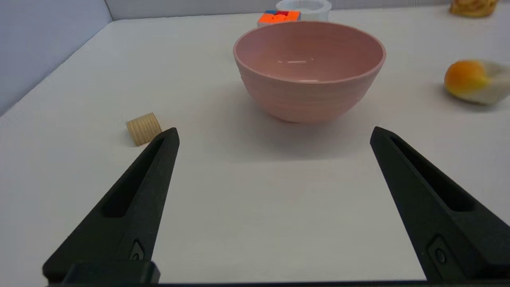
Grasp planning: width of the pink bowl located at column 310, row 63?
Close to 4.7 inches.

Checking: how far is the pink bowl located at column 310, row 63 from my camera right now?
It's 12.6 inches away.

